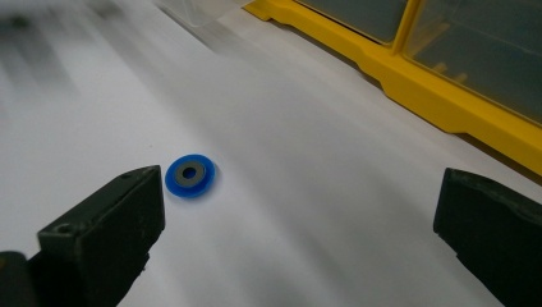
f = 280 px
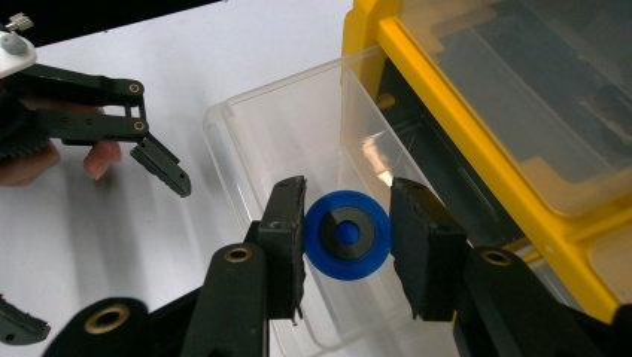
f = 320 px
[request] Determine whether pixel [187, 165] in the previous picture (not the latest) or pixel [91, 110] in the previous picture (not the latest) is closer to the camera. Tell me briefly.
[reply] pixel [187, 165] in the previous picture (not the latest)
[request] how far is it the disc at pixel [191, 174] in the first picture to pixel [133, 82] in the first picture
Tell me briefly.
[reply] Just about 112 mm.
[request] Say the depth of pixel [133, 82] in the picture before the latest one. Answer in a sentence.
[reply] I'd say 225 mm.
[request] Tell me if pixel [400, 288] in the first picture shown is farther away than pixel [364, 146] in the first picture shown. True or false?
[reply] False
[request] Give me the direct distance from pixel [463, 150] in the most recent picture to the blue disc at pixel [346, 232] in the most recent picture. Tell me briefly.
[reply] approx 77 mm
